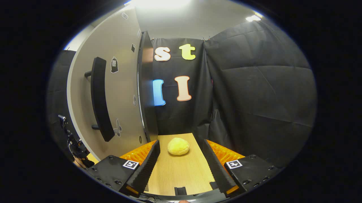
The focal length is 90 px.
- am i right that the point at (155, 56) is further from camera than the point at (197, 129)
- no
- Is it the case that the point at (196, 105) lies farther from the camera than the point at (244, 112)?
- yes
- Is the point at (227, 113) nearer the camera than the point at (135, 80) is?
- no
